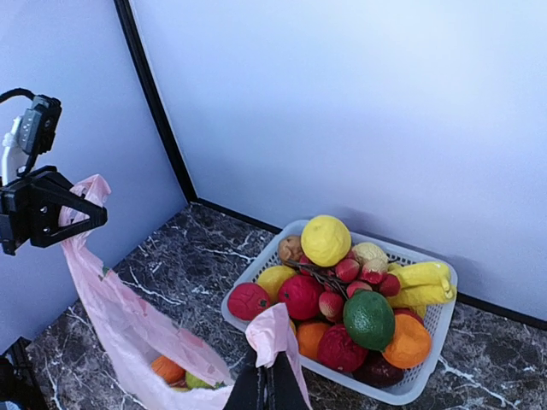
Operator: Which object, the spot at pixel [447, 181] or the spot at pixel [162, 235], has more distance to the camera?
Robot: the spot at pixel [162, 235]
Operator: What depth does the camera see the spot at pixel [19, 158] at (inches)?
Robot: about 8.1 inches
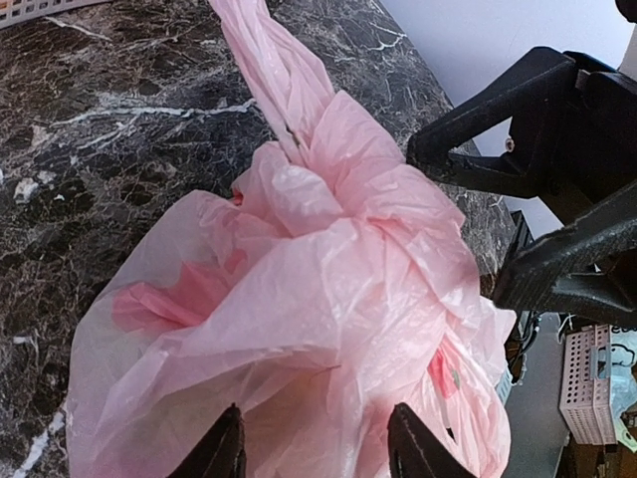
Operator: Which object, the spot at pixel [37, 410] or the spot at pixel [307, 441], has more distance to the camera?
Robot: the spot at pixel [37, 410]
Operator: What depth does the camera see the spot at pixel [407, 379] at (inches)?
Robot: about 3.9 inches
